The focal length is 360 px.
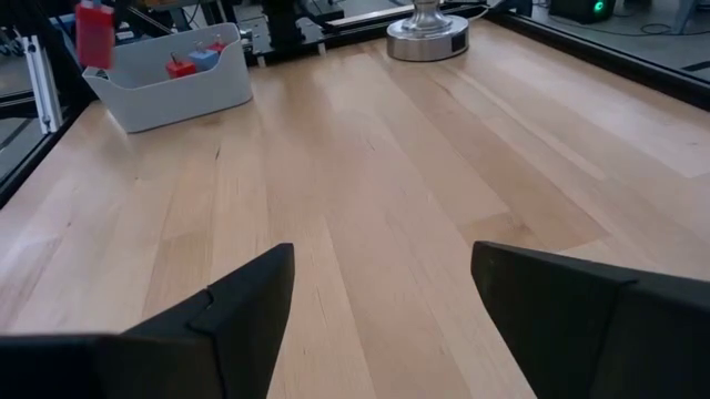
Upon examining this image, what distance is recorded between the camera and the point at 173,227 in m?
0.320

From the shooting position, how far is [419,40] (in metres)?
0.526

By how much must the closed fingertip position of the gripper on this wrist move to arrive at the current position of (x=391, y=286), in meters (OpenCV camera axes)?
(0.015, 0.041, 0.133)

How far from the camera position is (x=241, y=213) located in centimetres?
32.2

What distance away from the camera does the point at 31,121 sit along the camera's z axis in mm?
563

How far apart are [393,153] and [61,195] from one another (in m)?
0.359

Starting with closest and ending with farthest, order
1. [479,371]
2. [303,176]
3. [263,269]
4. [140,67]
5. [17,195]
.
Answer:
[263,269]
[479,371]
[303,176]
[17,195]
[140,67]

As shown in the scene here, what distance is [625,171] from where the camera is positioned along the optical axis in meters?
0.298

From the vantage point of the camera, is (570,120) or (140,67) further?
(140,67)

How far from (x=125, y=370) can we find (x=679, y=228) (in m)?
0.325

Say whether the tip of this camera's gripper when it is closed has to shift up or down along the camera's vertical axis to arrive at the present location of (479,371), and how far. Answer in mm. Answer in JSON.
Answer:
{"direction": "down", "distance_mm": 75}

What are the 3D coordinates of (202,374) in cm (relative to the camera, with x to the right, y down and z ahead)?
(-2.3, 2.7, 5.5)

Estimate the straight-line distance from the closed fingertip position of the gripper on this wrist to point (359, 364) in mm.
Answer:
122

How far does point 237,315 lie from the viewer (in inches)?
2.63

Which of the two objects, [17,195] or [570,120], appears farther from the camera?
[17,195]

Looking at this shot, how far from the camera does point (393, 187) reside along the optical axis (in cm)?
32.2

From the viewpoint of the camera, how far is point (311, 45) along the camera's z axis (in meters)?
0.624

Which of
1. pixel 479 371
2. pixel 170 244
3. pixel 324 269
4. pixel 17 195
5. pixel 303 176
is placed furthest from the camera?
pixel 17 195

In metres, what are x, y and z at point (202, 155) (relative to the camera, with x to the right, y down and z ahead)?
(-0.172, -0.049, 0.411)

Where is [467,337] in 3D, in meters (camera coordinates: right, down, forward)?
(0.066, 0.081, 0.208)

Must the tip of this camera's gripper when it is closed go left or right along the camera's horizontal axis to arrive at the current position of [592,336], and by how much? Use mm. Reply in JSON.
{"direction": "right", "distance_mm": 31}

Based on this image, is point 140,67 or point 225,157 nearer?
point 225,157

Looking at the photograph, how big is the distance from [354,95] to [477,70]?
17.3 centimetres

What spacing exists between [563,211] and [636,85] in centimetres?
24.6

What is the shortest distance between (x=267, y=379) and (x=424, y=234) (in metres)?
0.205

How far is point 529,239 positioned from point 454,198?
0.220ft

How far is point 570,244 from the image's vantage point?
24.8 centimetres
